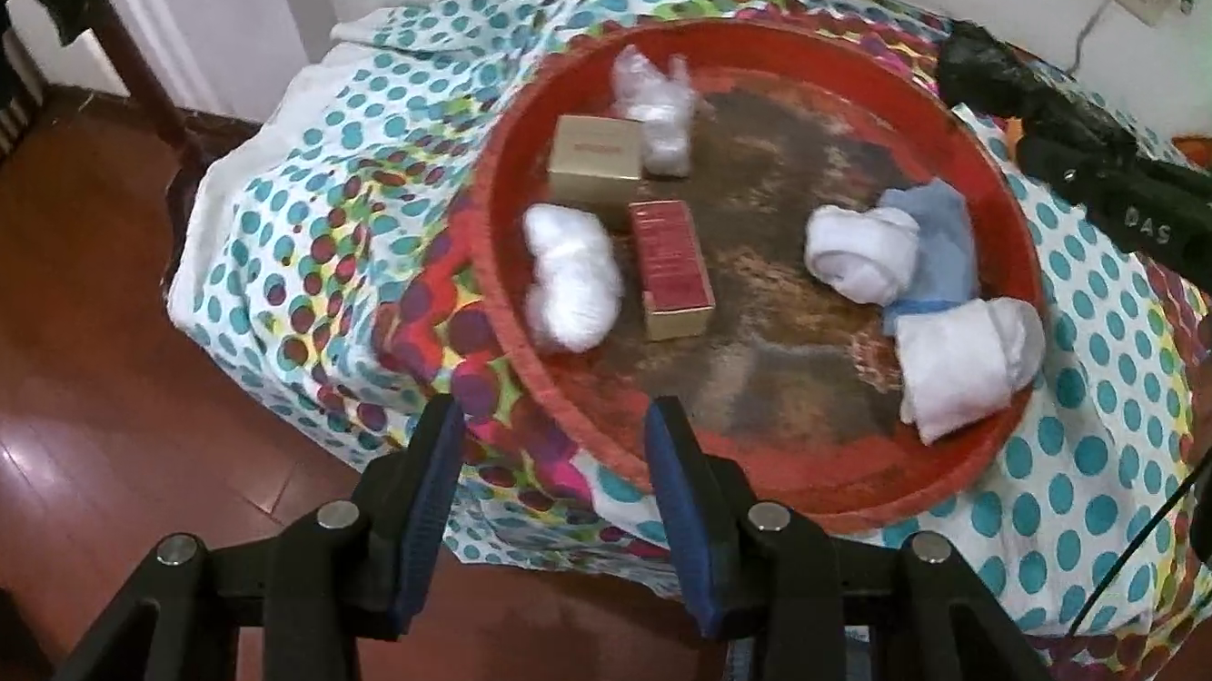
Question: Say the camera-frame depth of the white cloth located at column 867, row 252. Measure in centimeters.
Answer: About 23.7 centimeters

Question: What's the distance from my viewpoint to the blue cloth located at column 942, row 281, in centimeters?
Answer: About 24.2 centimeters

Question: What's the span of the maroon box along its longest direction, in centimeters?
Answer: About 6.8 centimeters

